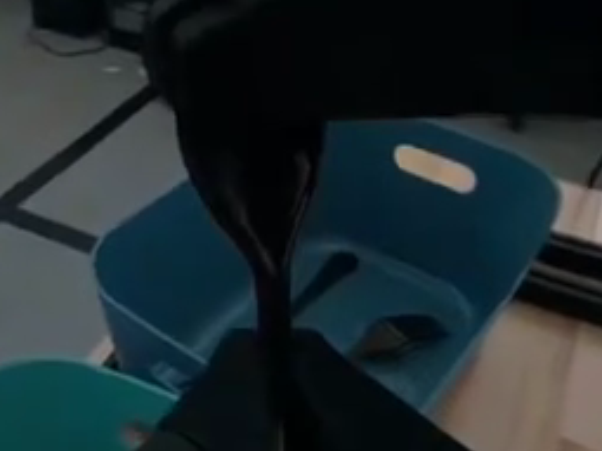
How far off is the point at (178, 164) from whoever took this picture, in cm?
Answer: 225.9 centimeters
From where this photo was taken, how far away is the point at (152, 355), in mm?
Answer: 360 millimeters
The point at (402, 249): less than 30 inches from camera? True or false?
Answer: true
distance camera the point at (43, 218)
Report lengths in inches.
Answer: 77.9 inches
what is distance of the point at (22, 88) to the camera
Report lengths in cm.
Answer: 253.7 centimeters
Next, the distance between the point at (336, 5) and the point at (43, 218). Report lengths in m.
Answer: 2.009 meters
